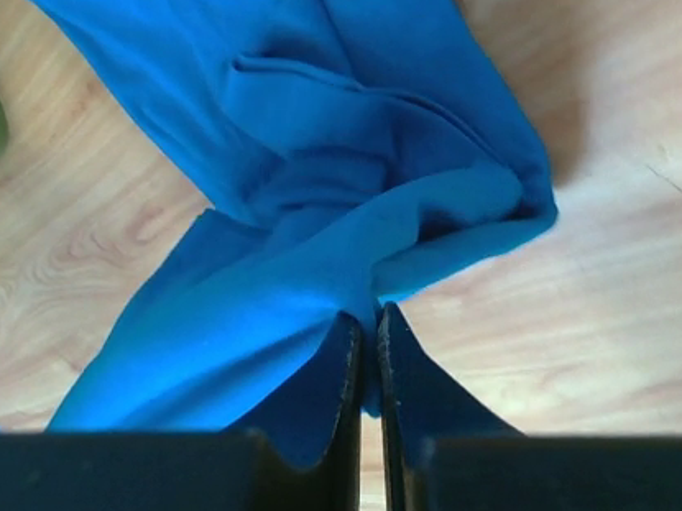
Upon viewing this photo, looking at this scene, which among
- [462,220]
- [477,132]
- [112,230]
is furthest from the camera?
[112,230]

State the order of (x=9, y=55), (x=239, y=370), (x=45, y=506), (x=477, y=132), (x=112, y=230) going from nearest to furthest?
(x=45, y=506) → (x=239, y=370) → (x=477, y=132) → (x=9, y=55) → (x=112, y=230)

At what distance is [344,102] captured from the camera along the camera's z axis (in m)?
0.262

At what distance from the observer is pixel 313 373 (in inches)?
3.89

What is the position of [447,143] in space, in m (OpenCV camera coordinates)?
(0.043, -0.045, 0.254)

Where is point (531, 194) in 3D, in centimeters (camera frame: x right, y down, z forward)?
(7.7, -2.5, 25.2)

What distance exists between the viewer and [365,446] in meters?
0.080

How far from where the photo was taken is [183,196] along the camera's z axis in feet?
1.246

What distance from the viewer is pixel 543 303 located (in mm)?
301

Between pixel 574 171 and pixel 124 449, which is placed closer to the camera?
pixel 124 449

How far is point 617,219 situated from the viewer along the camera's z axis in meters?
0.255

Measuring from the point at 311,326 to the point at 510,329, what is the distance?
0.181 m

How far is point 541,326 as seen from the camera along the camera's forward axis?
1.019 ft

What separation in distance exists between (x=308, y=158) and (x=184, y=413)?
0.423 feet

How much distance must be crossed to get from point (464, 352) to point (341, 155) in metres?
0.137

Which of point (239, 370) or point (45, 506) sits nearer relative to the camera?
point (45, 506)

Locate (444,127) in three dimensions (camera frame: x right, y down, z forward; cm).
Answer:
(4.1, -5.1, 25.1)

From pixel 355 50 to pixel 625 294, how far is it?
0.520ft

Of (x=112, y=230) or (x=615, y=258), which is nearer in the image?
(x=615, y=258)

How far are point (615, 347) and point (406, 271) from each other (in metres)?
0.154

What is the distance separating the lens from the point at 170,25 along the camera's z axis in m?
0.287

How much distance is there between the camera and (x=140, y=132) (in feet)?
1.191

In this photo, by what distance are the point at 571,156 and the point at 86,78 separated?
26.3 centimetres
